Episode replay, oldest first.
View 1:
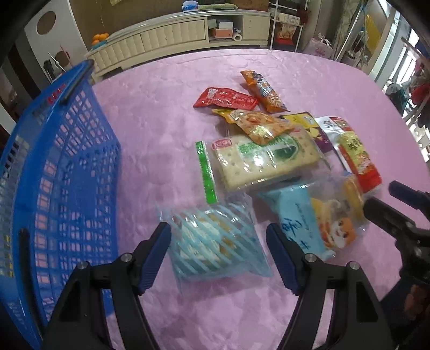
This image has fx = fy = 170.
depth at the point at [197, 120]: 21 centimeters
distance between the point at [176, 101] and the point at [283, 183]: 20 centimeters
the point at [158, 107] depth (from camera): 23 centimeters
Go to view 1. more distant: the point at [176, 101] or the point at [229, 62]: The point at [229, 62]
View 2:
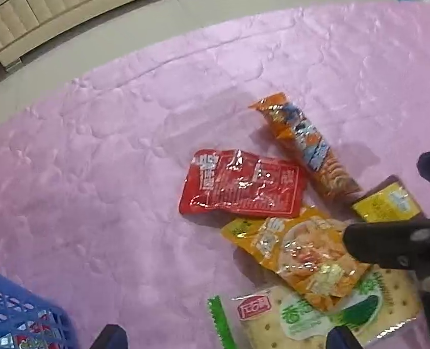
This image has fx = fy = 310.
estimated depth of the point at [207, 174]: 23 centimeters
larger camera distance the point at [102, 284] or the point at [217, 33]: The point at [217, 33]
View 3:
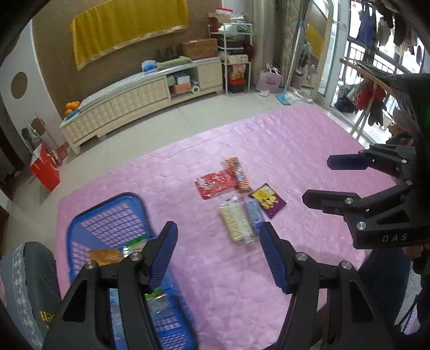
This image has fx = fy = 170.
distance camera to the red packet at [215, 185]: 38 centimeters
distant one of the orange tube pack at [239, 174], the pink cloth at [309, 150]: The pink cloth
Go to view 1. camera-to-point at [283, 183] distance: 15 centimeters
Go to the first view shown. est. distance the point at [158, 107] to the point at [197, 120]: 7 centimeters
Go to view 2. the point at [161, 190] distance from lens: 24 centimeters
